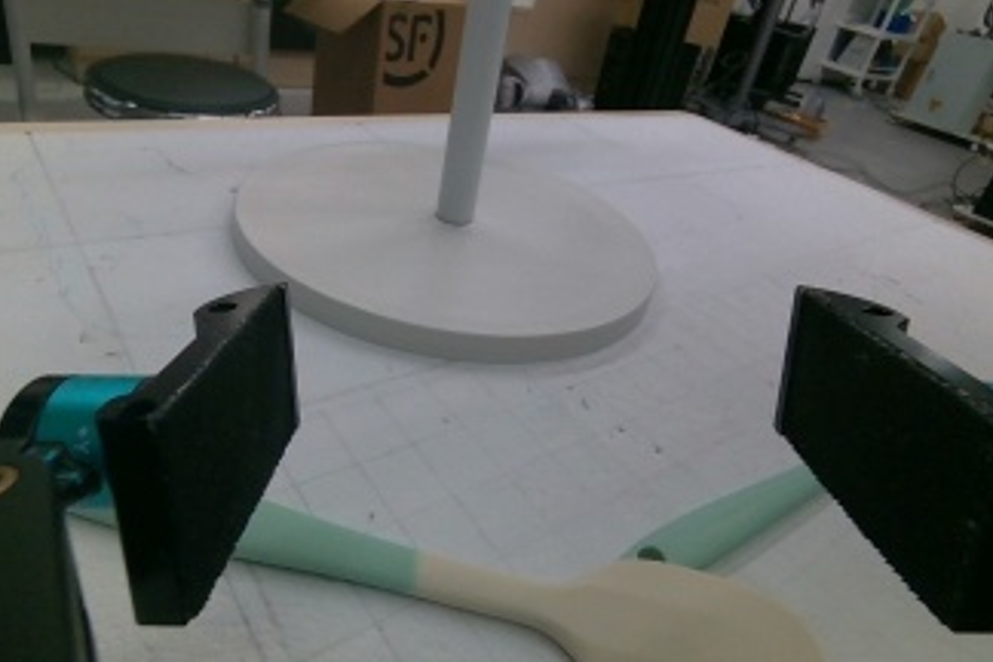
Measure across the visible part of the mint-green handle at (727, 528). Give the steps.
Actual size ≈ 1.4 cm
Endpoints: (713, 503), (737, 546)
Size in pixels = √((737 - 713)² + (546 - 503)²) = 49 px
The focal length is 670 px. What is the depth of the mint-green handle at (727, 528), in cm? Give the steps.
Distance = focal length × actual size / size in pixels = 670 × 1.4 / 49 = 19.1 cm
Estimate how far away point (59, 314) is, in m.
0.233
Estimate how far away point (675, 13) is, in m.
1.421
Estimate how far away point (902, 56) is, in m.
4.285
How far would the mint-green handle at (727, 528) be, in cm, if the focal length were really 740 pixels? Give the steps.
Distance = focal length × actual size / size in pixels = 740 × 1.4 / 49 = 21.1 cm
